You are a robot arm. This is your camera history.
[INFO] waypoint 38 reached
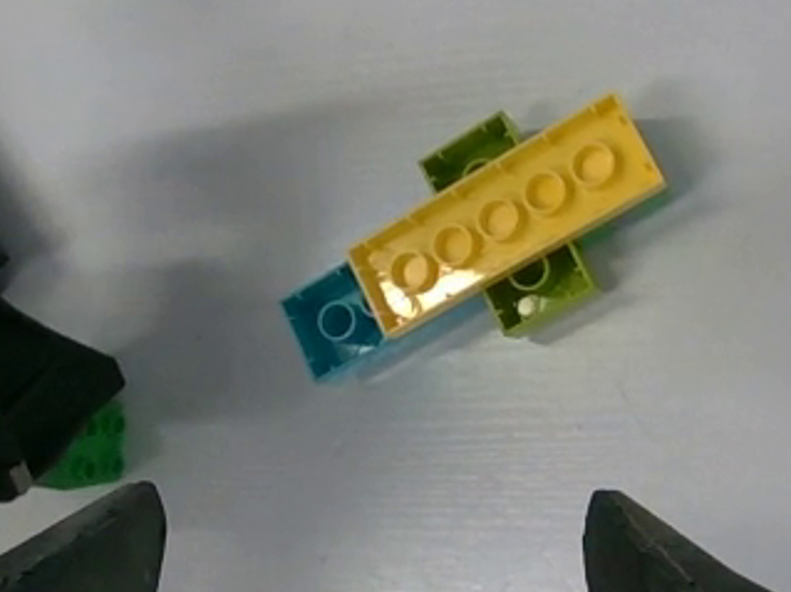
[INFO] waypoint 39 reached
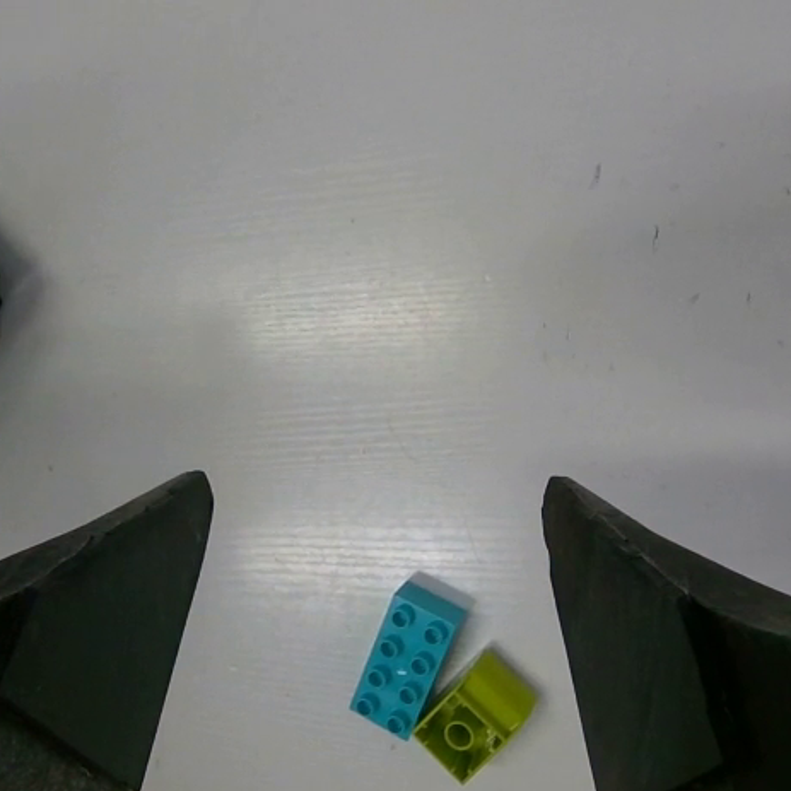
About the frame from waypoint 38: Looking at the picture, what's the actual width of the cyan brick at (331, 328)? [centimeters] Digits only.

2.7

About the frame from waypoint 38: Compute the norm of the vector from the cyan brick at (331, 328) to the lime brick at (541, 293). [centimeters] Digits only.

7.2

